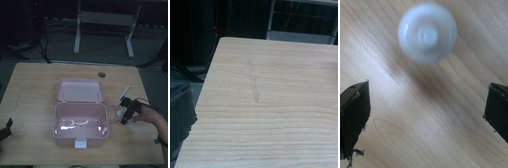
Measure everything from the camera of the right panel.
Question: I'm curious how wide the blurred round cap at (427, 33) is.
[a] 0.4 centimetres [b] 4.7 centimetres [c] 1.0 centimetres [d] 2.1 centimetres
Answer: b

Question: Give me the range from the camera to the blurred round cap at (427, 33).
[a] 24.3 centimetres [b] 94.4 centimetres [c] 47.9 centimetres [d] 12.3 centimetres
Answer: d

